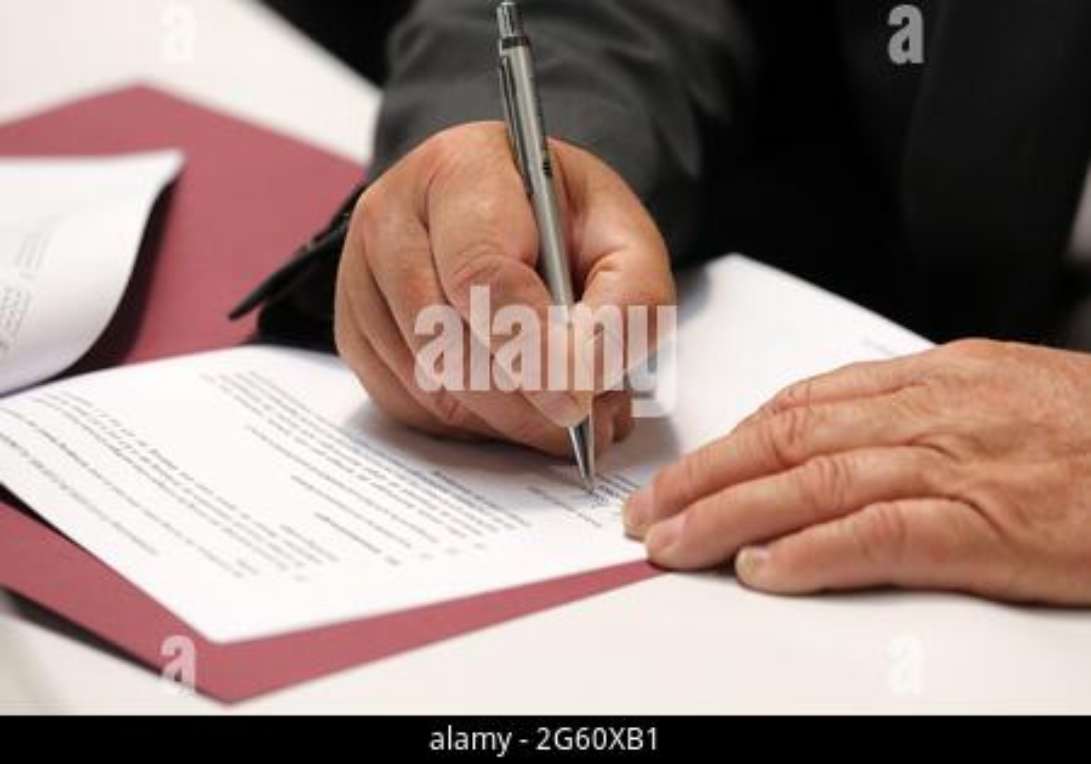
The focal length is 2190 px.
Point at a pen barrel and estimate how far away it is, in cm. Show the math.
Position in the image: (537, 168)
Edge pixels: (512, 44), (566, 306)
Apparent span = sqrt((566 - 512)**2 + (306 - 44)**2) = 268 px
Physical span ~ 7.2 cm
Distance from the camera = focal length * physical span / apparent span = 2190 * 7.2 / 268 = 58.8 cm
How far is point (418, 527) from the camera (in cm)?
55.7
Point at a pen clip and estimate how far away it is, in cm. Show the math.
Position in the image: (515, 122)
Edge pixels: (500, 56), (529, 195)
Apparent span = sqrt((529 - 500)**2 + (195 - 56)**2) = 142 px
Physical span ~ 3.8 cm
Distance from the camera = focal length * physical span / apparent span = 2190 * 3.8 / 142 = 58.6 cm
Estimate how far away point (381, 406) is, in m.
0.615
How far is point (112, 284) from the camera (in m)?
0.673
